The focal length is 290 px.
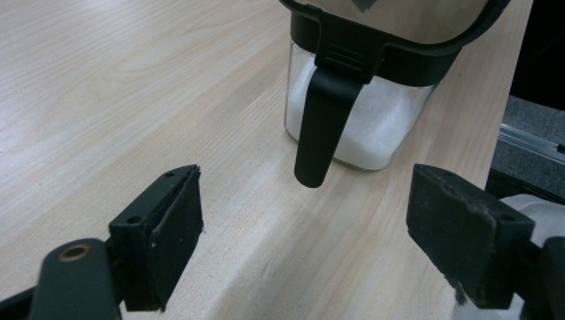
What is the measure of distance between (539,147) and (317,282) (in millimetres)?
1126

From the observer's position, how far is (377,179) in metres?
0.175

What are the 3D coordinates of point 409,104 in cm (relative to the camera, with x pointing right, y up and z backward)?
(6.1, 2.7, -13.8)

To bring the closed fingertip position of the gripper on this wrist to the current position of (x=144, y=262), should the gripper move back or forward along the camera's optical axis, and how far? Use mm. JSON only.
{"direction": "back", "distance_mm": 50}

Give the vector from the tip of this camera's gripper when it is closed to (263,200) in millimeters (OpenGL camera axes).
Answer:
(-20, -15, -49)

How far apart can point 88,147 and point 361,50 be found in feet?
0.549

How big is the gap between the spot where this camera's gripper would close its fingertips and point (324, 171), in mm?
26

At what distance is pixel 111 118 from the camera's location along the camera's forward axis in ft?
0.631

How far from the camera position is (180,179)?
0.274ft

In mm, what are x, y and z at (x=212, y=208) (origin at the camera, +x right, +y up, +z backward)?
(-38, -26, -157)

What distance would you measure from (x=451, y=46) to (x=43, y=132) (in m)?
0.225

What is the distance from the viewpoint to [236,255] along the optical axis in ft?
0.469

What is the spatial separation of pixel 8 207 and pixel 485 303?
20.8 cm

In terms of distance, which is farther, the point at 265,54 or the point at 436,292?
the point at 265,54

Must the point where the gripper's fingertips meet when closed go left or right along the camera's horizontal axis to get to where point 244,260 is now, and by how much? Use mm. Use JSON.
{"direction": "left", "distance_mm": 28}

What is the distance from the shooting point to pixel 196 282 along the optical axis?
13.4 centimetres

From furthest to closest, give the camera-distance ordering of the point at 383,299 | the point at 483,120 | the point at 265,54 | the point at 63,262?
the point at 265,54
the point at 483,120
the point at 383,299
the point at 63,262

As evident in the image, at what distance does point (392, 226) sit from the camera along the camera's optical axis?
157mm

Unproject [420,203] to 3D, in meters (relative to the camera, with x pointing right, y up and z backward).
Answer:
(0.042, -0.013, -0.089)

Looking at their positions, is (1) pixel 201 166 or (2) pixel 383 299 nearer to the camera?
(2) pixel 383 299

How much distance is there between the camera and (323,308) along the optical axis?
0.130m

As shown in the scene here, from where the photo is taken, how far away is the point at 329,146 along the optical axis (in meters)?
0.125

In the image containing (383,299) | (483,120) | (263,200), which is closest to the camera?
(383,299)

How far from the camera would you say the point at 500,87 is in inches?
9.33

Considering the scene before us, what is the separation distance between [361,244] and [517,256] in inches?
3.52

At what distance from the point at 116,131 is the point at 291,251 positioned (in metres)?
0.135

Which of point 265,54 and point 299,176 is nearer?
point 299,176
